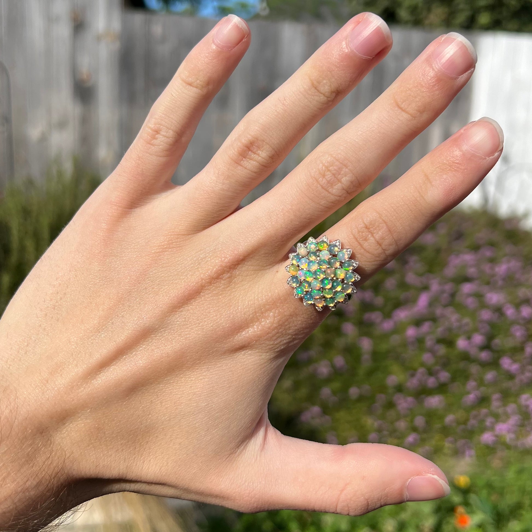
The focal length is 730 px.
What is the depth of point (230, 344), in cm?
24.9
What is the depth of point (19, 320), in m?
0.256
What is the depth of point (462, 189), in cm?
23.4
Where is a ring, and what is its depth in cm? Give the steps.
Location: (322, 273)
Opposite edges: (298, 243), (345, 303)
Span in pixels = √((345 - 298)² + (303 - 243)²) = 76 px
Actual span ≈ 2.5 cm
Distance from the camera = focal length × actual span / span in pixels = 730 × 2.5 / 76 = 24.0 cm
